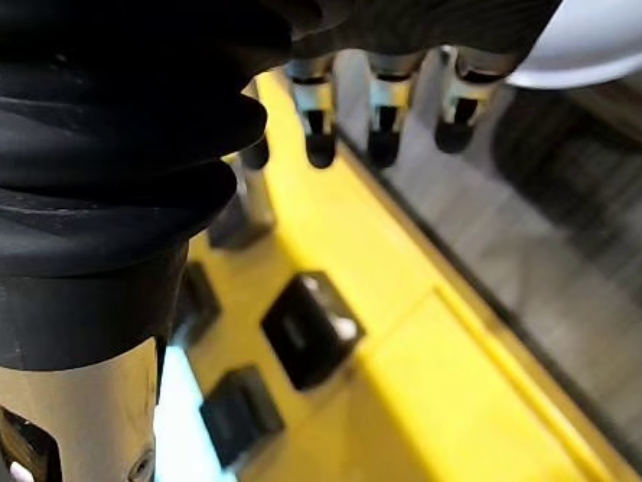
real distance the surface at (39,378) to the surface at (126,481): 3.7 centimetres.
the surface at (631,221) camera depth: 52.1 centimetres.
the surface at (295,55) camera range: 9.9 centimetres.
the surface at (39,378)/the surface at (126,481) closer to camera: The surface at (39,378).
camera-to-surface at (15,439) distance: 8.0 centimetres.
